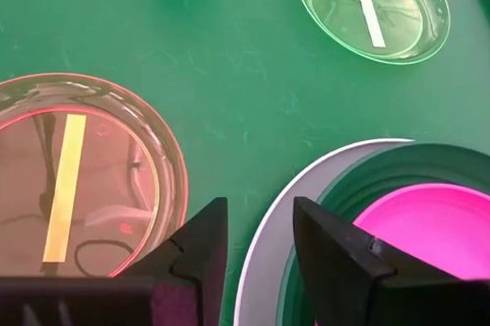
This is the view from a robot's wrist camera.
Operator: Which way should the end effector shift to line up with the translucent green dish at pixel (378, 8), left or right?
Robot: right
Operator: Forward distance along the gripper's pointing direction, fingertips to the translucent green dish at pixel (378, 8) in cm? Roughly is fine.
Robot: ~25 cm
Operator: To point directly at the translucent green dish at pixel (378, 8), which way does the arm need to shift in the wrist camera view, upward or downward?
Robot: up
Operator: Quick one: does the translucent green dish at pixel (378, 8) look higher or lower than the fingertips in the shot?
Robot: higher
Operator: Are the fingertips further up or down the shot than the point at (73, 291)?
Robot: up
